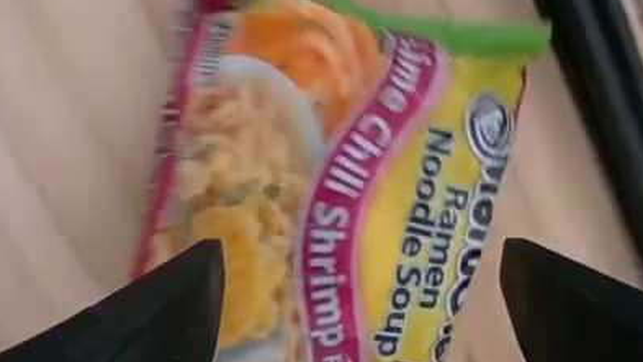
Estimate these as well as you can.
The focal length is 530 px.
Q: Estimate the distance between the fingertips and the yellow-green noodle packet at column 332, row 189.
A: 4.8 cm
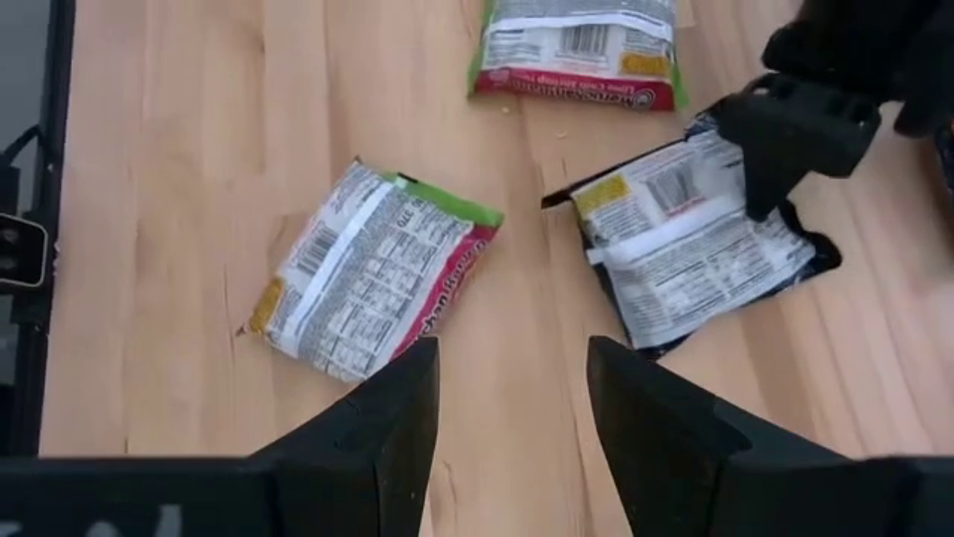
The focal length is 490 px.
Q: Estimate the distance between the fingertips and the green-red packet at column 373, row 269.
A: 18.2 cm
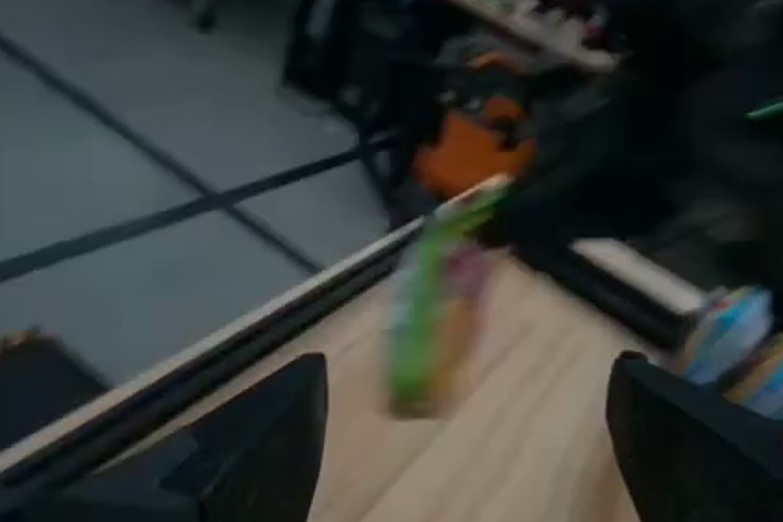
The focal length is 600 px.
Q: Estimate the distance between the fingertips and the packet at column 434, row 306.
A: 15.6 cm
